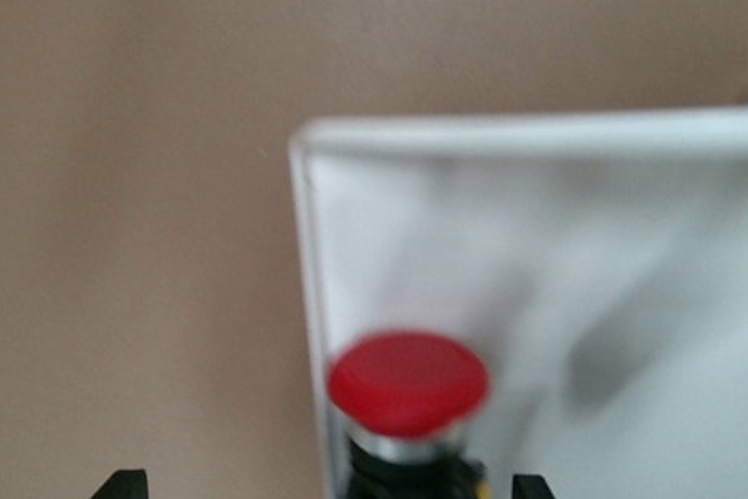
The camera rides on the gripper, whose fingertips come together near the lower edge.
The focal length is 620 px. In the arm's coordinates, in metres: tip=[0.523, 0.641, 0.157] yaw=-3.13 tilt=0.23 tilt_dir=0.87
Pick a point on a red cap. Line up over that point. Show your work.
Red cap: at (409, 384)
Spot straight below the gripper: (349, 446)
Offset right in the image ≈ 0.017 m
Offset up in the image ≈ 0.019 m
Image right, in the arm's axes = (cos(yaw), sin(yaw)) = (cos(-3.13), sin(-3.13)) = (-1.000, -0.012)
Image up, in the arm's axes = (-sin(yaw), cos(yaw)) = (0.012, -1.000)
Move = offset right · image right + offset up · image up = 0.017 · (-1.000, -0.012) + 0.019 · (0.012, -1.000) = (-0.017, -0.019) m
Goal = tip + move = (0.523, 0.641) + (-0.017, -0.019) = (0.506, 0.622) m
Length of the move = √((-0.017)² + (-0.019)²) = 0.025 m
Lined up to begin with (within 0.02 m)? 0.025 ≥ 0.02, so no
